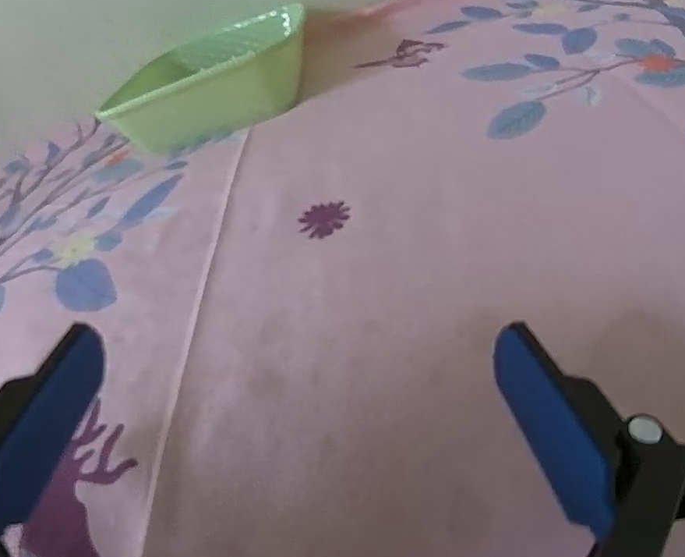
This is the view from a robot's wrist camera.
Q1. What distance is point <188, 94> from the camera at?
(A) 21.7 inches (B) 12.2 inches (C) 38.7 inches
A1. (B) 12.2 inches

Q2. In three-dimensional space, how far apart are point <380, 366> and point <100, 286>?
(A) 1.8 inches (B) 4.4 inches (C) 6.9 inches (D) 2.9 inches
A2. (C) 6.9 inches

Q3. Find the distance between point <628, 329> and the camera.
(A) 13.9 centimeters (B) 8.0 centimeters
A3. (A) 13.9 centimeters

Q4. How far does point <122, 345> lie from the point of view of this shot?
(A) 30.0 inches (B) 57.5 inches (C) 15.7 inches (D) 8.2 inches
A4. (D) 8.2 inches

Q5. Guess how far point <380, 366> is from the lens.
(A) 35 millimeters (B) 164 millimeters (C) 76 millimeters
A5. (B) 164 millimeters

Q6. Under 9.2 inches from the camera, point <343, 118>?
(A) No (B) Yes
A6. (A) No

